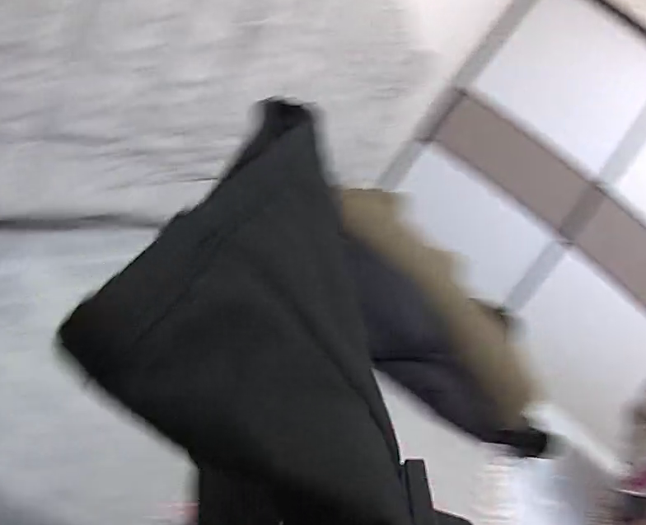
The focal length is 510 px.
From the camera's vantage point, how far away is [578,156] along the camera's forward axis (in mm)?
1968

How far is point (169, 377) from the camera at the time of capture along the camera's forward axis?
66 mm

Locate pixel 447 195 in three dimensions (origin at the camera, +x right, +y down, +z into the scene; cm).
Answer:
(52.6, -29.7, 212.9)

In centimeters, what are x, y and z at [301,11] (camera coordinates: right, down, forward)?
(-4.2, -38.9, 71.3)

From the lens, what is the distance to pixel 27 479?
26.5 cm

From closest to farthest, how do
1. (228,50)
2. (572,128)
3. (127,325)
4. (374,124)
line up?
1. (127,325)
2. (228,50)
3. (374,124)
4. (572,128)

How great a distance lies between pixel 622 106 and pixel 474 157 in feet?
2.401

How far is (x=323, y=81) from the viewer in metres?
0.918

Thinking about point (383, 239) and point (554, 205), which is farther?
point (554, 205)

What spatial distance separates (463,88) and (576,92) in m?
0.503

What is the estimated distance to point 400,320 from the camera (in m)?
0.771

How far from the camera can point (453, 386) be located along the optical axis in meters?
0.771

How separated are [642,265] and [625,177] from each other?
39.2cm

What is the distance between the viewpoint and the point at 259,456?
0.225 ft

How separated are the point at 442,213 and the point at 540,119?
0.613 meters

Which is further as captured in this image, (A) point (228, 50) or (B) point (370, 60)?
(B) point (370, 60)

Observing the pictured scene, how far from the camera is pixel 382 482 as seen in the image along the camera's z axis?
0.252 feet

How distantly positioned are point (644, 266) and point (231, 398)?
2.268 metres

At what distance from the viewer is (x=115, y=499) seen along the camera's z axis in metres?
0.295

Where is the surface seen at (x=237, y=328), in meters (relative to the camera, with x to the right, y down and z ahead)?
(-0.013, 0.009, 0.074)

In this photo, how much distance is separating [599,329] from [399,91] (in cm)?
134.9

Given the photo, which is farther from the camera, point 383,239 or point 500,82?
point 500,82

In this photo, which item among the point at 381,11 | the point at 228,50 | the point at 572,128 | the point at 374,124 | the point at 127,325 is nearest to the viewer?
the point at 127,325
